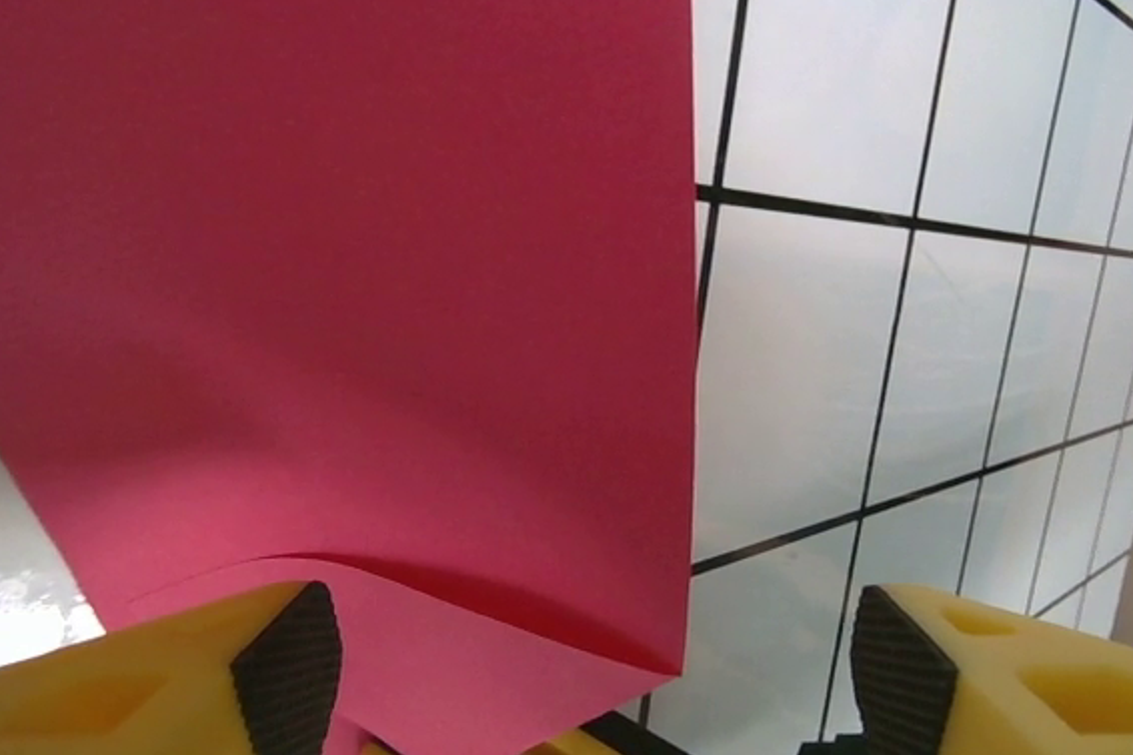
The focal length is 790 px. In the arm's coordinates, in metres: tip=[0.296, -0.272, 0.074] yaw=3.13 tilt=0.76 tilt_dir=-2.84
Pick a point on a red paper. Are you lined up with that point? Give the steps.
Red paper: at (321, 205)
Spot straight below the gripper: (376, 477)
Offset right in the picture ≈ -0.004 m
Offset up in the picture ≈ 0.045 m
Picture right, in the arm's axes = (cos(yaw), sin(yaw)) = (cos(3.13), sin(3.13)) = (-1.000, 0.012)
Picture up, in the arm's axes = (-sin(yaw), cos(yaw)) = (-0.012, -1.000)
Move = offset right * picture right + offset up * picture up = -0.004 * (-1.000, 0.012) + 0.045 * (-0.012, -1.000) = (0.003, -0.045) m
Target = tip + move = (0.296, -0.272) + (0.003, -0.045) = (0.299, -0.317) m
Distance to move = sqrt(0.003^2 + (-0.045)^2) = 0.045 m
Lined up (within 0.02 m)? 0.045 >= 0.02, so no
